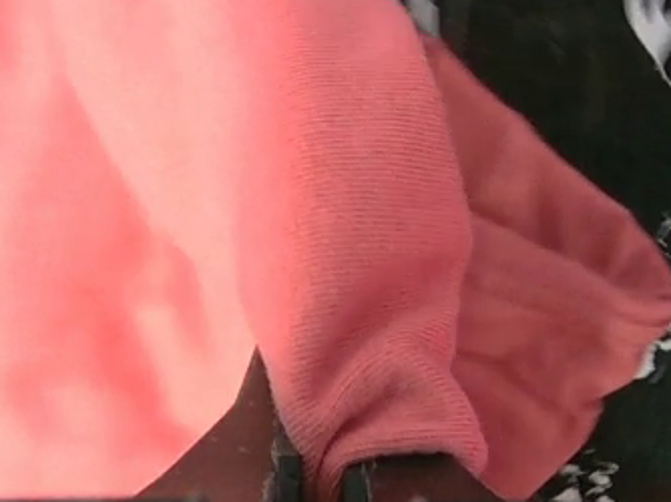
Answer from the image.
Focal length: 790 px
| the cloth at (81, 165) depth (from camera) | 21 cm |
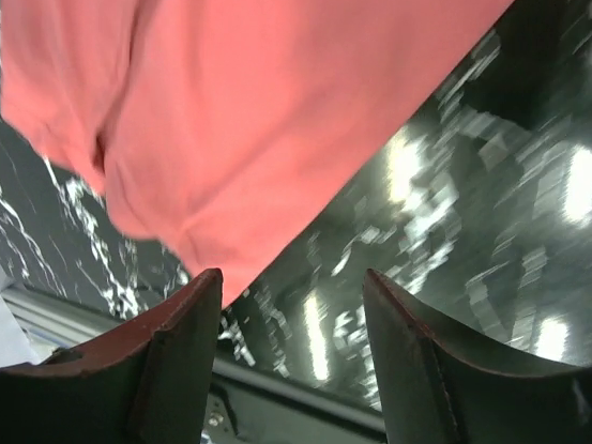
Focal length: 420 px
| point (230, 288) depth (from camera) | 30 cm |
